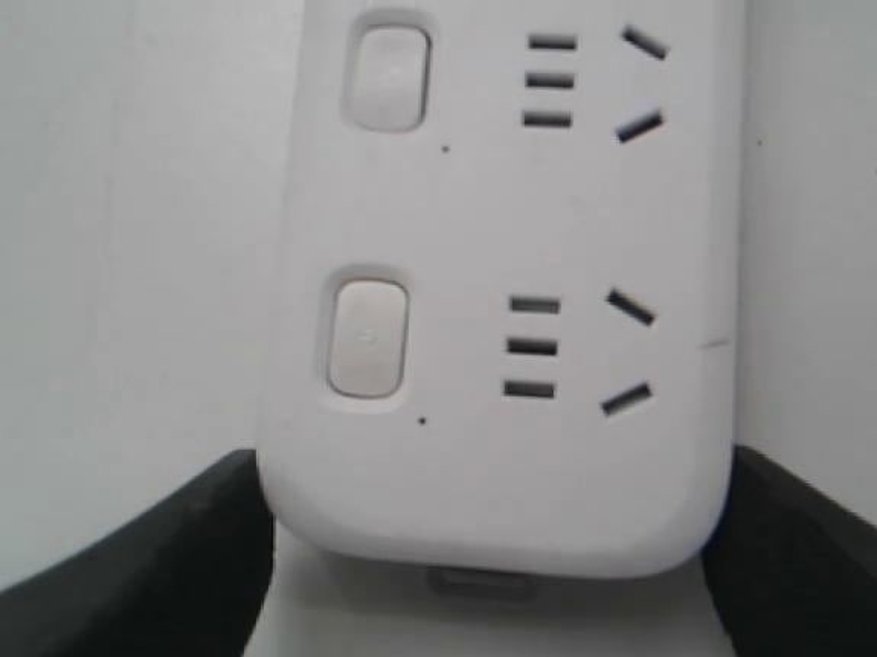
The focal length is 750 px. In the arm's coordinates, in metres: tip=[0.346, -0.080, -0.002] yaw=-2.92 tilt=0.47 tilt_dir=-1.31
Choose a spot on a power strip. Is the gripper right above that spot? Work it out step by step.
Power strip: pixel (499, 395)
Where the gripper would land: (495, 531)
Gap right in the picture ≈ 0.000 m
Gap up in the picture ≈ 0.020 m
Picture right, in the arm's axes = (cos(yaw), sin(yaw)) = (cos(-2.92), sin(-2.92)) = (-0.976, -0.220)
Picture up, in the arm's axes = (-sin(yaw), cos(yaw)) = (0.220, -0.976)
Move = gap right × picture right + gap up × picture up = 0.000 × (-0.976, -0.220) + 0.020 × (0.220, -0.976) = (0.004, -0.020) m
Target = tip + move = (0.346, -0.080) + (0.004, -0.020) = (0.350, -0.100) m
Distance to move = √(0.004² + (-0.020)²) = 0.02040 m
Lined up (within 0.02 m)? 0.02040 ≥ 0.02, so no
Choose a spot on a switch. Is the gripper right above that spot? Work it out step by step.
Switch: pixel (388, 98)
Where the gripper would land: (495, 531)
Gap right in the picture ≈ -0.017 m
Gap up in the picture ≈ 0.066 m
Picture right, in the arm's axes = (cos(yaw), sin(yaw)) = (cos(-2.92), sin(-2.92)) = (-0.976, -0.220)
Picture up, in the arm's axes = (-sin(yaw), cos(yaw)) = (0.220, -0.976)
Move = gap right × picture right + gap up × picture up = -0.017 × (-0.976, -0.220) + 0.066 × (0.220, -0.976) = (0.031, -0.061) m
Target = tip + move = (0.346, -0.080) + (0.031, -0.061) = (0.377, -0.141) m
Distance to move = √(0.031² + (-0.061)²) = 0.068 m
Lined up (within 0.02 m)? 0.068 ≥ 0.02, so no
